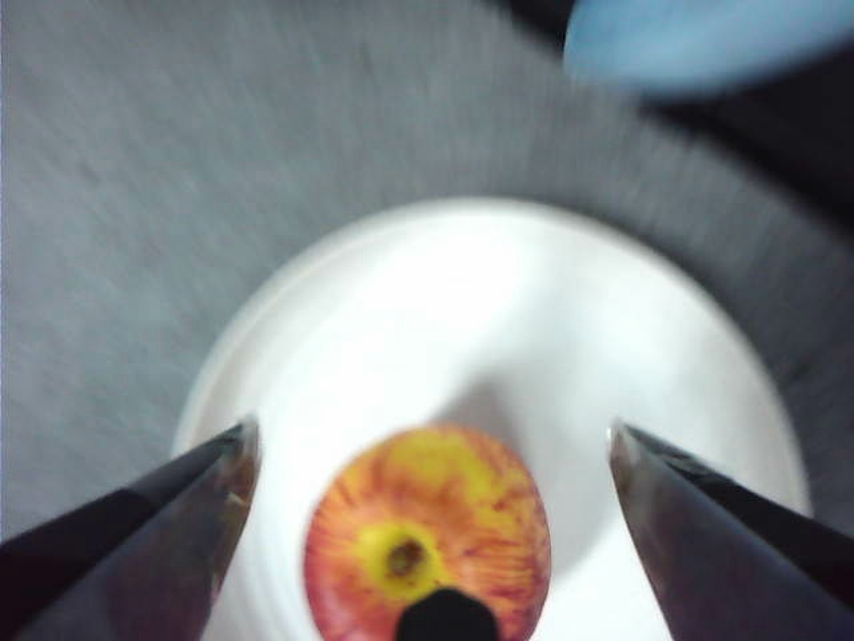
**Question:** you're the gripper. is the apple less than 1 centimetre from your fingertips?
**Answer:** no

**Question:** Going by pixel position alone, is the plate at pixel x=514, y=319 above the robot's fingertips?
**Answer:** Yes.

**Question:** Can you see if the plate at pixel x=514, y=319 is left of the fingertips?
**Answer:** no

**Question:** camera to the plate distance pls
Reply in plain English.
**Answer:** 21.0 centimetres from the camera.

